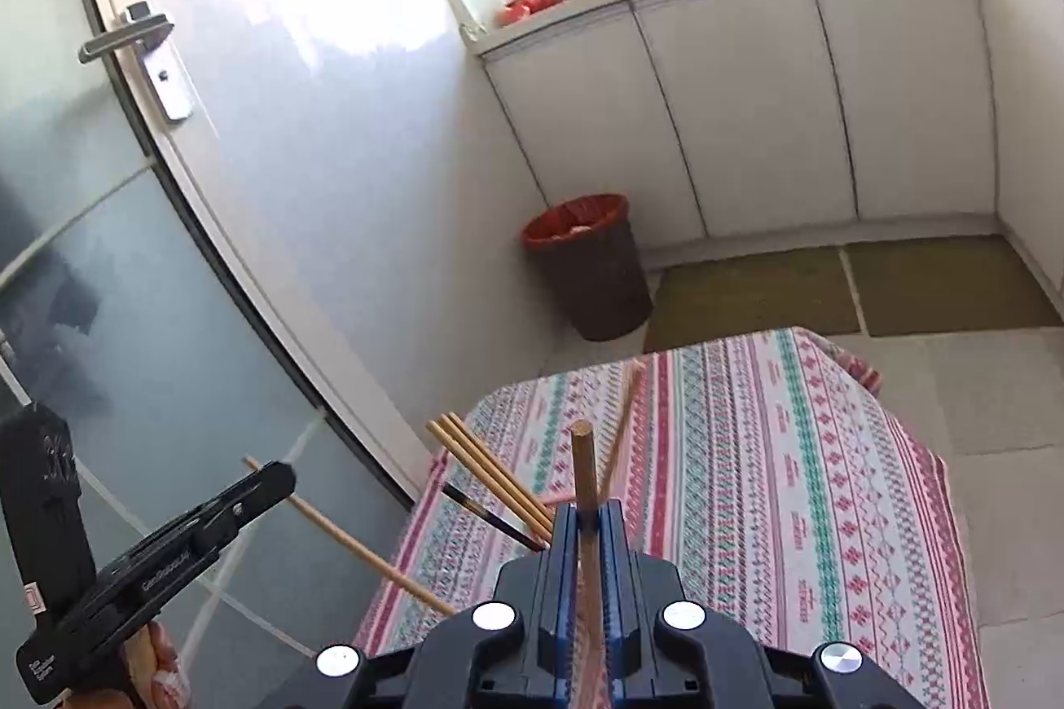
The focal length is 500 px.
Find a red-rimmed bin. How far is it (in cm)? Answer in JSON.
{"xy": [581, 241], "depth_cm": 105.3}
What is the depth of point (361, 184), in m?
0.734
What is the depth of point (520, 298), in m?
1.176
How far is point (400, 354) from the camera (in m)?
0.821
